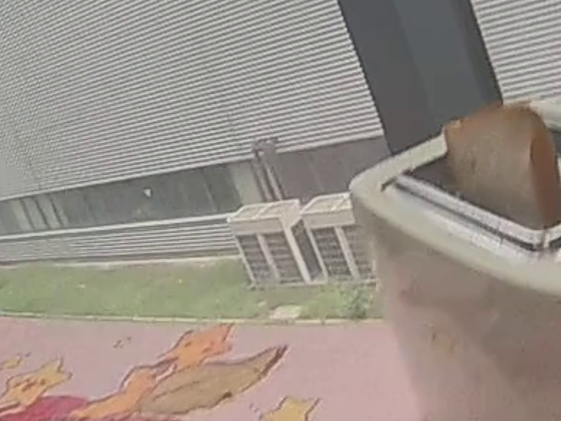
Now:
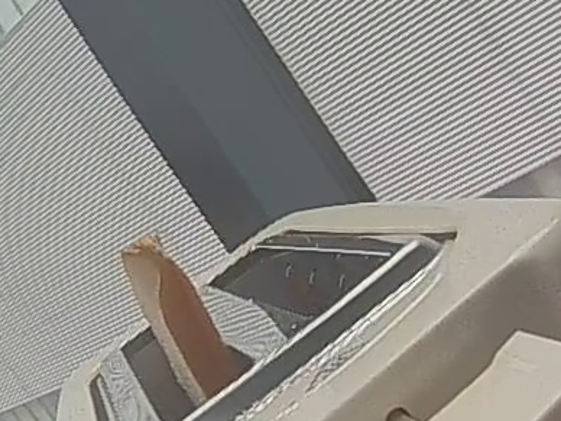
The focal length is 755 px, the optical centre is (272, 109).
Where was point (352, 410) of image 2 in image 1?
out of view
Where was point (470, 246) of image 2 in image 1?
out of view
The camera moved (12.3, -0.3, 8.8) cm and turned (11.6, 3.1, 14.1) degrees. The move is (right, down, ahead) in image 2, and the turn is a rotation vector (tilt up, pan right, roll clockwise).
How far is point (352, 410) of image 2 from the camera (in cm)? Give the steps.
Match in image 1: out of view, so can't triangulate
Estimated depth ≈ 12.1 cm
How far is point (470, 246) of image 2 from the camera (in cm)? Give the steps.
Match in image 1: out of view, so can't triangulate
Estimated depth ≈ 15.4 cm
